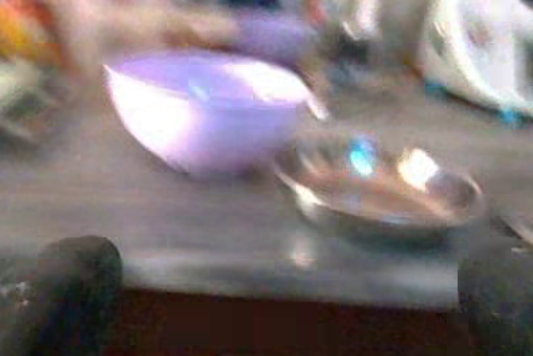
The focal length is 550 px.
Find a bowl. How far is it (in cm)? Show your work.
Position in the image: (213, 112)
Endpoints: (119, 113), (299, 113)
Span in pixels = 299 - 119 = 180 px
Actual span ≈ 12.2 cm
Distance from the camera = focal length * actual span / span in pixels = 550 * 12.2 / 180 = 37.3 cm
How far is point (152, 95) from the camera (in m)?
0.341
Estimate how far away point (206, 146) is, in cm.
36.0
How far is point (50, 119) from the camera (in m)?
0.412
